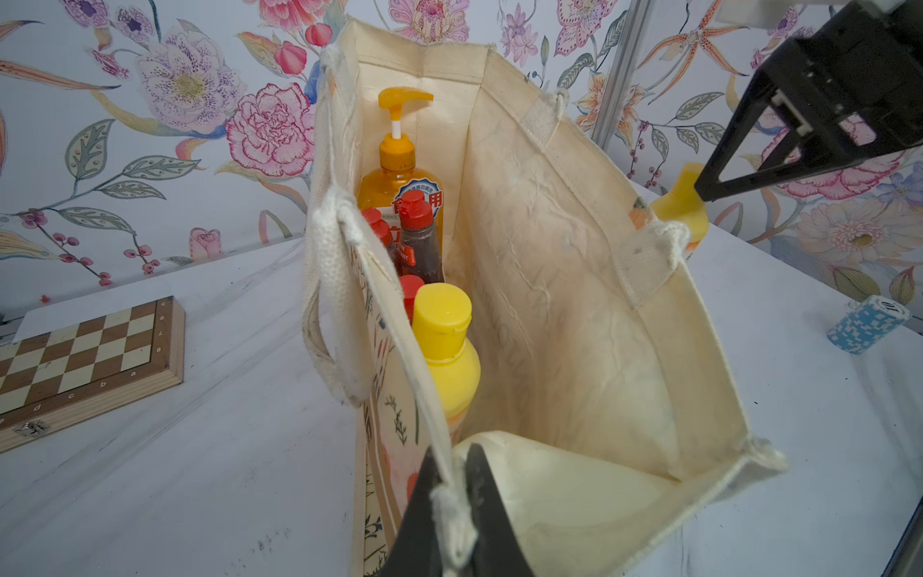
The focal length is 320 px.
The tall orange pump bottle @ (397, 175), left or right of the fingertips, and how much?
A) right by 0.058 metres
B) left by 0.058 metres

B

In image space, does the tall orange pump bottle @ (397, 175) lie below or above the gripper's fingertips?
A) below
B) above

B

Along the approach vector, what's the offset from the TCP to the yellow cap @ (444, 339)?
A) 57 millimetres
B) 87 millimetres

A

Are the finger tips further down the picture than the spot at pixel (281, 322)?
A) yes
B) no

A

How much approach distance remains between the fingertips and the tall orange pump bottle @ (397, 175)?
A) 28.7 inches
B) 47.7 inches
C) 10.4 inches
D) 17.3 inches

C

